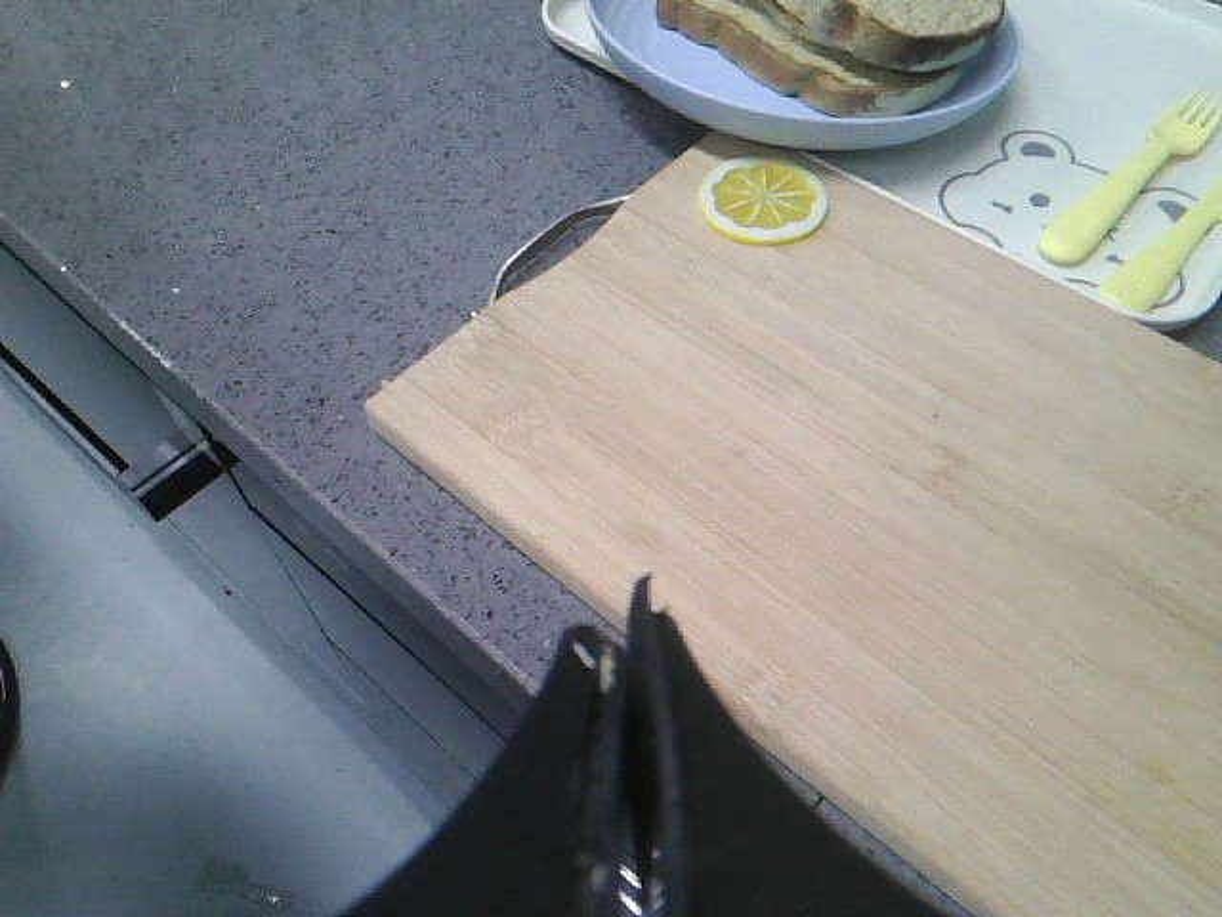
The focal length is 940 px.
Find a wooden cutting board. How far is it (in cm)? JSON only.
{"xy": [909, 482], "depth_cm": 34.3}
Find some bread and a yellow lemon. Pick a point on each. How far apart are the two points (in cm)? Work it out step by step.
Bread: at (888, 33), depth ≈ 42.8 cm
Yellow lemon: at (766, 201), depth ≈ 42.7 cm
Gap in the image plane ≈ 9.3 cm
Depth gap = 42.8 - 42.7 = 0.1 cm
Total distance = √(gap in the image plane² + depth gap²) = √(9.3² + 0.1²) = 9.3 cm
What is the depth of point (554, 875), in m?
0.07
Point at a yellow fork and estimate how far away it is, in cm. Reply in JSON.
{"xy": [1072, 237], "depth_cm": 42.8}
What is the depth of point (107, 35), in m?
0.54
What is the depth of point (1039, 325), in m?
0.39
